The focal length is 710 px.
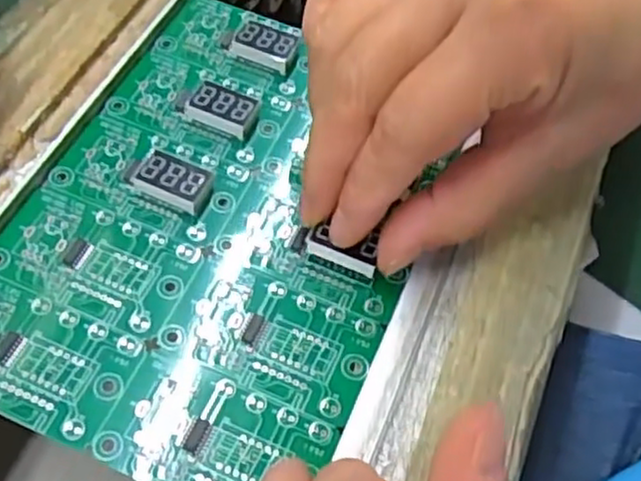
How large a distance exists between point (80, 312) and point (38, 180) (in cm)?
5.4

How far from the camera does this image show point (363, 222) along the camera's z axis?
0.207 metres

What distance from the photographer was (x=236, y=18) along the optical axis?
29.1cm

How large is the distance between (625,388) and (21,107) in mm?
329

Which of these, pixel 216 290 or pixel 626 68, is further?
pixel 216 290

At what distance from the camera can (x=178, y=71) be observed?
0.270m

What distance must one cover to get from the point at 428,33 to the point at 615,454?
27.4cm

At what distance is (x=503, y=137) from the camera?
198 mm

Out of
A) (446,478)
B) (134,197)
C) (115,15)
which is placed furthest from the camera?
(115,15)

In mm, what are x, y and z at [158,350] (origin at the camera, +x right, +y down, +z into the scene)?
(-49, 33, 208)

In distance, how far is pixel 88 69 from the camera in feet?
0.852

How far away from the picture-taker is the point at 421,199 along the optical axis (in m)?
0.209

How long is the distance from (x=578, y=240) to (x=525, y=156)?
0.052 metres

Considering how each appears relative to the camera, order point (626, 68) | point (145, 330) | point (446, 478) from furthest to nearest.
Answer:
point (145, 330), point (626, 68), point (446, 478)

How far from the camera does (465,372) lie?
202 millimetres

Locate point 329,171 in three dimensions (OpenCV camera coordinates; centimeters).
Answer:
(0.2, -2.0, 20.8)

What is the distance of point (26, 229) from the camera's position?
0.226m

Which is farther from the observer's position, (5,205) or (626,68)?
(5,205)

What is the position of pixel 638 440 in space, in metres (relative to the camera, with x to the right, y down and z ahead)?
(0.164, 0.104, 0.370)

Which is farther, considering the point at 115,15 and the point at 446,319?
the point at 115,15

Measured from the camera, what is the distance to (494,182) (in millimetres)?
203

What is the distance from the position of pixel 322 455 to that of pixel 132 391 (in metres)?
0.057

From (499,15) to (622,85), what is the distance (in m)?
0.044
